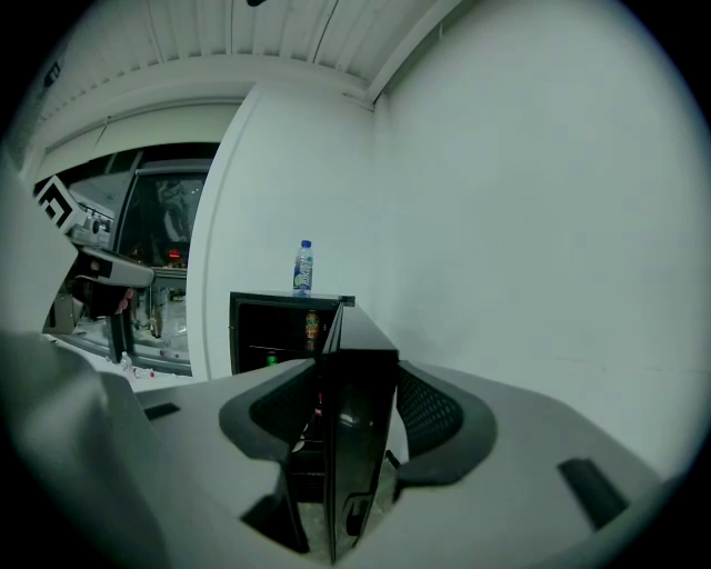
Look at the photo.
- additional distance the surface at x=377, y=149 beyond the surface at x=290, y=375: 939 mm.
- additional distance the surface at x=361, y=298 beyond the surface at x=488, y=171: 561 mm.
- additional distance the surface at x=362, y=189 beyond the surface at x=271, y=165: 209 mm.
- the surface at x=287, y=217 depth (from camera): 837 mm.
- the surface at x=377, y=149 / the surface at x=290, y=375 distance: 1370 mm.
